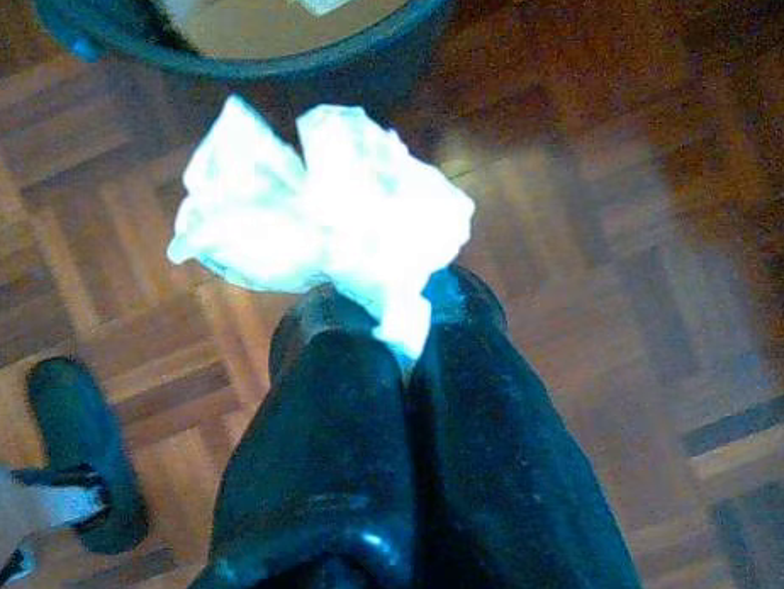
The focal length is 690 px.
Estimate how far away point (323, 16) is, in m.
0.53
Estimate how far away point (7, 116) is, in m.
0.66
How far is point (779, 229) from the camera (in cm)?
62.2
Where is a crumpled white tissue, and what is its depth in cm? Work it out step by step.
Location: (328, 219)
Endpoints: (194, 152), (446, 266)
Span in the image = √((446 − 194)² + (266 − 152)²) = 277 px
Real span ≈ 3.3 cm
Distance = focal length × real span / span in the image = 690 × 3.3 / 277 = 8.2 cm
